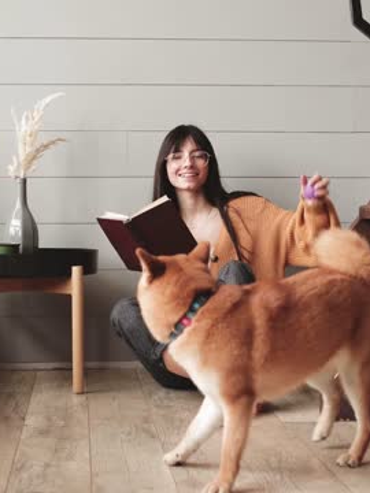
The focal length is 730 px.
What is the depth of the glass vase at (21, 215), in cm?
242.6
